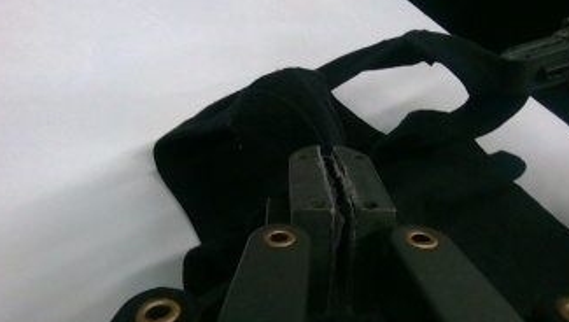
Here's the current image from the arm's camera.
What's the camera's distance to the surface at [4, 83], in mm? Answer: ~221 mm.
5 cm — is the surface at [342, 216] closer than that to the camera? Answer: No.
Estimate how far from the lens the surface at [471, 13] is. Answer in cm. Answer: ~60.1 cm.
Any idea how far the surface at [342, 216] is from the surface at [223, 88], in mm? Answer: ~222 mm.
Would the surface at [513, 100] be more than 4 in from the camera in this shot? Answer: Yes.
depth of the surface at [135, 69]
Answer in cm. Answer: ~26.8 cm.
